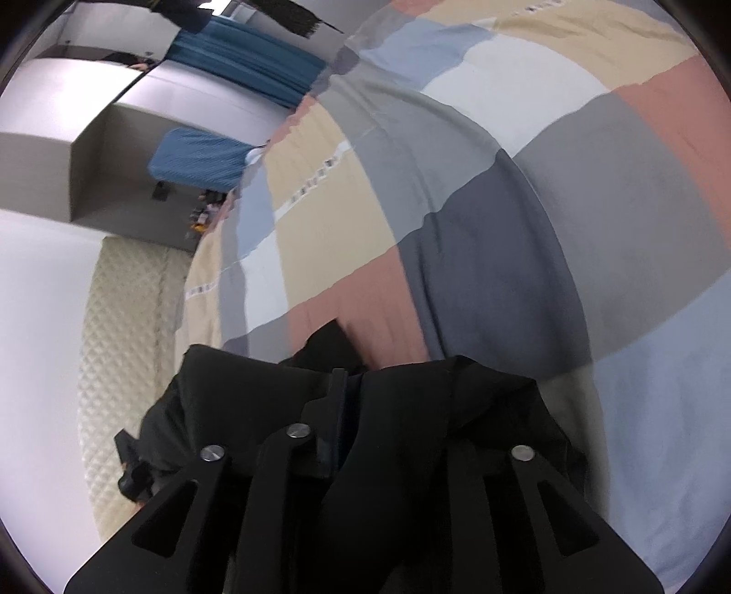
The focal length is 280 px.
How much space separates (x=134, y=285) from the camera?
2.869 ft

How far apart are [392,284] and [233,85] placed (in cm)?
187.4

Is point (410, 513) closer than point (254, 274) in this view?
Yes

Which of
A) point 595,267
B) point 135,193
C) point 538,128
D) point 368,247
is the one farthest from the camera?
point 135,193

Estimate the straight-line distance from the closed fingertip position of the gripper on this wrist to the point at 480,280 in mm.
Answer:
136

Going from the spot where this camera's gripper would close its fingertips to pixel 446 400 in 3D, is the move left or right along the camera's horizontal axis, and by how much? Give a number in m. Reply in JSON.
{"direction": "right", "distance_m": 0.030}

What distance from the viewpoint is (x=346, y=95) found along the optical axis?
409 mm

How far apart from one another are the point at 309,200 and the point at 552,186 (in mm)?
380

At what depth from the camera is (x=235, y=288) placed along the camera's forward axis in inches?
24.55

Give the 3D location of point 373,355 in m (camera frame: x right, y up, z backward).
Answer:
(0.012, -0.056, -0.300)

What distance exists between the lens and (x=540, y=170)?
173 millimetres

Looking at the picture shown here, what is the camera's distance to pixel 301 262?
44.2cm

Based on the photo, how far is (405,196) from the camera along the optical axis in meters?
0.292

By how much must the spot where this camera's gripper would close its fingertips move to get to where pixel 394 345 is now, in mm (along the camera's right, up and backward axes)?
(31, -5, -153)

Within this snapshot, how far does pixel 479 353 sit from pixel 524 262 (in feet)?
0.259

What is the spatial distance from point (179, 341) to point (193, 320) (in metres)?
0.120

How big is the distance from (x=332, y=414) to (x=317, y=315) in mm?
301

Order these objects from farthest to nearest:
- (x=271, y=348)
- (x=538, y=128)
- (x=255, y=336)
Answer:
1. (x=255, y=336)
2. (x=271, y=348)
3. (x=538, y=128)

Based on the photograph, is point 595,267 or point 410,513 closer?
point 410,513

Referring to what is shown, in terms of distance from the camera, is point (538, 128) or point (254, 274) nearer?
point (538, 128)

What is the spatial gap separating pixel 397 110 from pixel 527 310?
29.9 cm

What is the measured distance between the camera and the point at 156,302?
3.052 feet

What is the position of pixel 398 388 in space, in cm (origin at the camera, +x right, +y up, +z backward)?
(1.4, -3.3, -10.6)

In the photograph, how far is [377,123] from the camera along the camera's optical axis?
33.5 cm

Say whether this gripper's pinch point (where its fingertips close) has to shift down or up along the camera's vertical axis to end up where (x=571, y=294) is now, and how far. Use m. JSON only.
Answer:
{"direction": "up", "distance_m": 0.043}

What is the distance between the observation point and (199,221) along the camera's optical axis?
1169mm

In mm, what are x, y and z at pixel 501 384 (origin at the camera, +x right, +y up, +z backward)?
(59, -34, -105)
